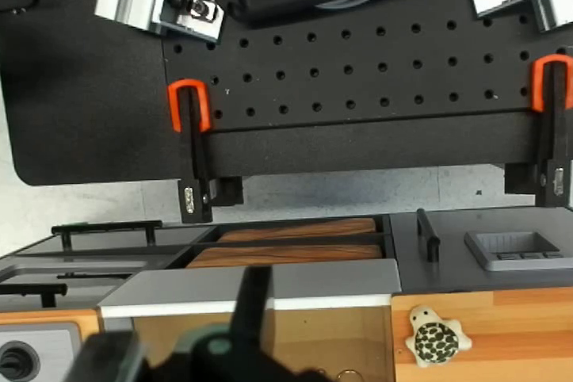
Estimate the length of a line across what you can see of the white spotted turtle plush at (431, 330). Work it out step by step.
Physical size ≈ 6.4 cm
Edge pixels: (418, 307), (448, 360)
Size in the image = √((448 − 418)² + (360 − 307)²) = 61 px
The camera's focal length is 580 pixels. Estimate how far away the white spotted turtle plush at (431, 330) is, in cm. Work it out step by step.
Distance = focal length × physical size ÷ size in the image = 580 × 6.4 ÷ 61 = 60.9 cm
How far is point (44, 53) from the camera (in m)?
0.474
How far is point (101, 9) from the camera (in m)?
0.408
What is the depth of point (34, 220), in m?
1.300
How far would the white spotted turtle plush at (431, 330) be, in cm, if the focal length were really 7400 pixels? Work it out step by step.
Distance = focal length × physical size ÷ size in the image = 7400 × 6.4 ÷ 61 = 776.4 cm
